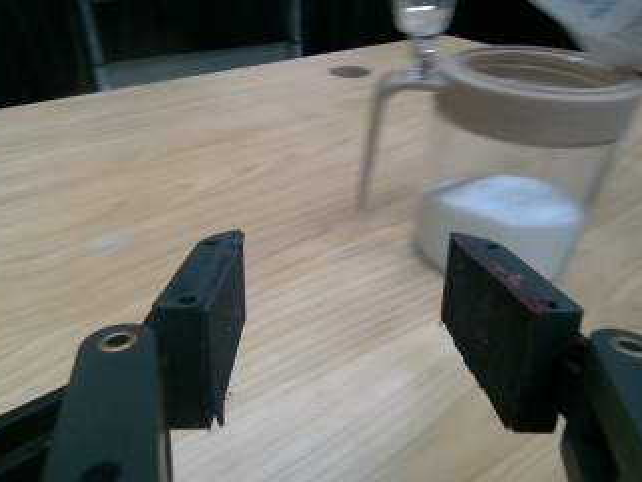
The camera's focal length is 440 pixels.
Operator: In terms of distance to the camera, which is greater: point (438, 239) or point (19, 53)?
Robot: point (19, 53)
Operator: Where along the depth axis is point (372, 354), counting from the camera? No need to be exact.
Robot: 18 centimetres
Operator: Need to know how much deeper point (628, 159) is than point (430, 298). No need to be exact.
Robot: 12 centimetres
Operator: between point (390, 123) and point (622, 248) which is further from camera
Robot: point (390, 123)
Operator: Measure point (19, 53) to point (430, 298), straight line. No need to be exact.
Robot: 154 centimetres
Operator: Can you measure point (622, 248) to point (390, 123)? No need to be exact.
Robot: 20 centimetres
